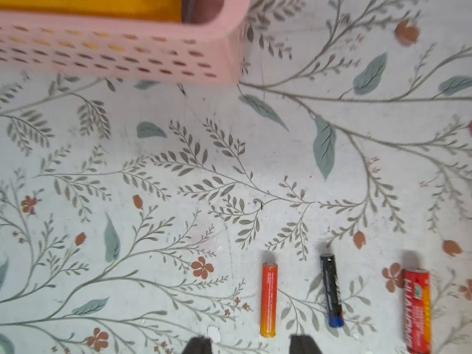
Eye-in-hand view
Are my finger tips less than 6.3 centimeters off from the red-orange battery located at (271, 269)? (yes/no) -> no
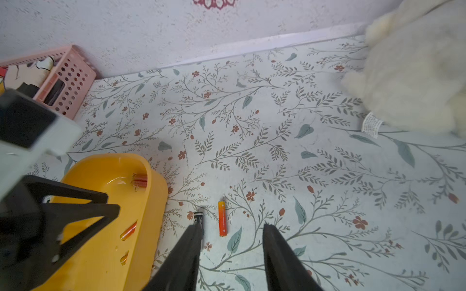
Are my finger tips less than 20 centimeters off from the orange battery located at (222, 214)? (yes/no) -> yes
